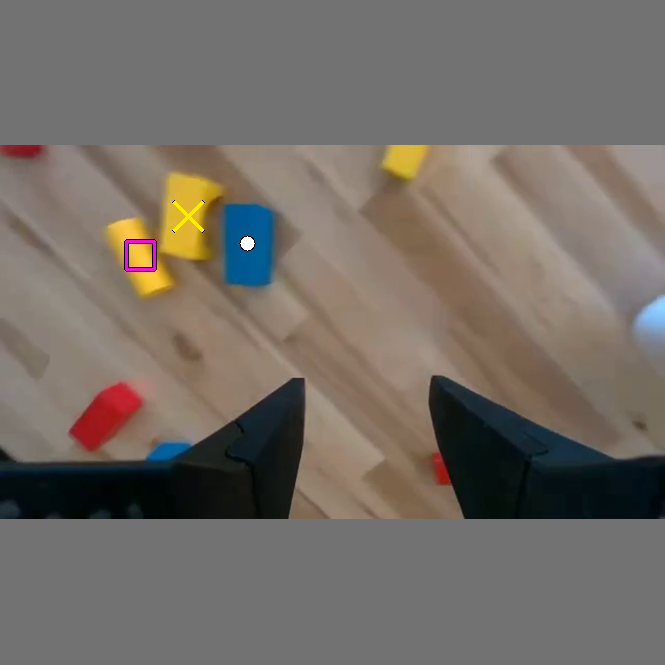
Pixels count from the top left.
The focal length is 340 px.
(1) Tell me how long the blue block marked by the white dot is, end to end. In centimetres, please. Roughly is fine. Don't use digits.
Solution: six centimetres
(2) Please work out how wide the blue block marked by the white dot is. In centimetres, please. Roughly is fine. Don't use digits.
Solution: four centimetres
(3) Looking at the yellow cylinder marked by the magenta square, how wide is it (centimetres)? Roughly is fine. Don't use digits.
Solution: three centimetres
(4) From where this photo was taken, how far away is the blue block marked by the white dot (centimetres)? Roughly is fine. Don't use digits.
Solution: twenty-six centimetres
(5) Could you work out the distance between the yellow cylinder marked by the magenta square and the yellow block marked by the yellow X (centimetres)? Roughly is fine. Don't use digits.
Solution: five centimetres
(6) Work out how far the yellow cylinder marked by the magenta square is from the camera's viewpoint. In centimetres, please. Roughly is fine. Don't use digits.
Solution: twenty-seven centimetres
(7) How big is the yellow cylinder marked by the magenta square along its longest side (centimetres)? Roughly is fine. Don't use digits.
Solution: six centimetres
